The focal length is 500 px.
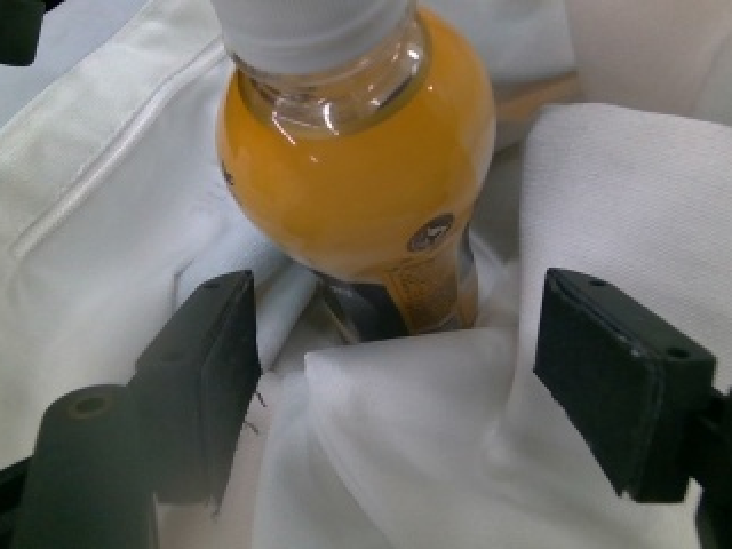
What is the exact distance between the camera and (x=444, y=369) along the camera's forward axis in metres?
0.136

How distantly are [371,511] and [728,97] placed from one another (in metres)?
0.136

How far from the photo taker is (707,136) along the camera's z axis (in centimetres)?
11.5

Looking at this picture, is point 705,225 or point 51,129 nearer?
point 705,225

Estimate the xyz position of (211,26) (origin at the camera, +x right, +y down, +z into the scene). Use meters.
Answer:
(-0.063, -0.102, 0.201)

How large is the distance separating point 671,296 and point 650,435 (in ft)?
0.196

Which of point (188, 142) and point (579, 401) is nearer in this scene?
point (579, 401)

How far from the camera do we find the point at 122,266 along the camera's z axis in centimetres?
17.4

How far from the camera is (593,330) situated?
81 mm

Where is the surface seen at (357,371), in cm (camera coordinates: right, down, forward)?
(-0.2, 2.6, 13.3)

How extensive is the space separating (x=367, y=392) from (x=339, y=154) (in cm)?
6.7

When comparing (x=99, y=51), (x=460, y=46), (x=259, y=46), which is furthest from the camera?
(x=99, y=51)

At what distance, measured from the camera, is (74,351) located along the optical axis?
0.156 m

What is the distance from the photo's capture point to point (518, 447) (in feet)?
0.413

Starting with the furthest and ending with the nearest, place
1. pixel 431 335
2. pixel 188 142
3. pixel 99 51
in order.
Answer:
1. pixel 188 142
2. pixel 99 51
3. pixel 431 335

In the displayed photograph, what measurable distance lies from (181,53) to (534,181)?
150 mm

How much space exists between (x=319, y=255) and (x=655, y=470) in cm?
6.9

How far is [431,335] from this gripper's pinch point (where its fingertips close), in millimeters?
36

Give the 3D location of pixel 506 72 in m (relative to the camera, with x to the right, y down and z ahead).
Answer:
(0.050, -0.072, 0.178)

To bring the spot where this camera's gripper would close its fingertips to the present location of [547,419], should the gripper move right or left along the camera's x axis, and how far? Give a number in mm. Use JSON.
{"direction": "right", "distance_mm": 39}

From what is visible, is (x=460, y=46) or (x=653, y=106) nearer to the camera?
(x=460, y=46)

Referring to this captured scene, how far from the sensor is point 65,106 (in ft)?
0.531

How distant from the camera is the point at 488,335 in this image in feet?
0.458

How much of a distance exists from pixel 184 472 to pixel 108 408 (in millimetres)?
15

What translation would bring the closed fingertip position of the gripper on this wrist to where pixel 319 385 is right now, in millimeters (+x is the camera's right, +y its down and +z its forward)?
(-18, 21, 19)

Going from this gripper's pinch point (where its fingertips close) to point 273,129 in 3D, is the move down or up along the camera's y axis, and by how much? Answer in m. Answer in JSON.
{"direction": "up", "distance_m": 0.035}

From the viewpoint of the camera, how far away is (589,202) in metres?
0.127
